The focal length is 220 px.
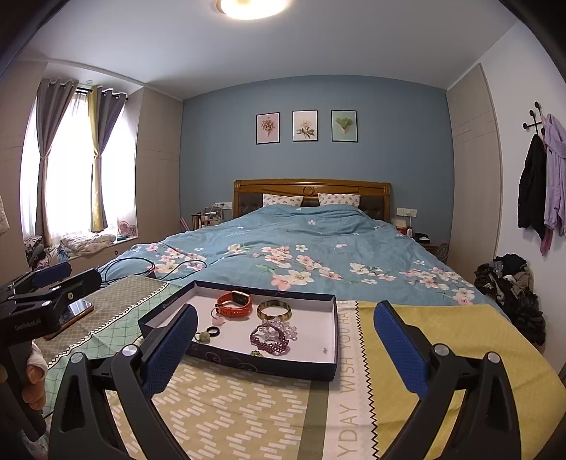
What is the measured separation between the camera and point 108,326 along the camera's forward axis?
28.0cm

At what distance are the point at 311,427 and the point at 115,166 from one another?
2959mm

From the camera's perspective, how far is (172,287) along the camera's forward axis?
468 mm

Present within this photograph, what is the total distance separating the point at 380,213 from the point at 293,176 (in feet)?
3.513

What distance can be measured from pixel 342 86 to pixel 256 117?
112.5cm

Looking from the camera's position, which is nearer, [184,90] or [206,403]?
[206,403]

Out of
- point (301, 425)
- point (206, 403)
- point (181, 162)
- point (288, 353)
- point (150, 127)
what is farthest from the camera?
point (181, 162)

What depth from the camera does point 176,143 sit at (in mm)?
2584

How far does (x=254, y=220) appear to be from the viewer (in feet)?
6.272

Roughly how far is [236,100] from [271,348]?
2.976 m

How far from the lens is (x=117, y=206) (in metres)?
2.079

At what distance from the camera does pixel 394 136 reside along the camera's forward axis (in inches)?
79.62

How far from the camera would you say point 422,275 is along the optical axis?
756mm

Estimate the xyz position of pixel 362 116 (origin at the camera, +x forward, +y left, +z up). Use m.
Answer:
(2.061, -0.896, 1.466)

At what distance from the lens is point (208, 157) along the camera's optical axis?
8.594ft

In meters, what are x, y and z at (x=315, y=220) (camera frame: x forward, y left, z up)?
(1.926, -0.279, 0.218)

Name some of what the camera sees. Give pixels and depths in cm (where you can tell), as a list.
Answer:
- orange smartwatch (234, 304)
- shallow navy cardboard tray (255, 363): 23.7 cm

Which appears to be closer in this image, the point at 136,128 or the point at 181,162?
the point at 136,128
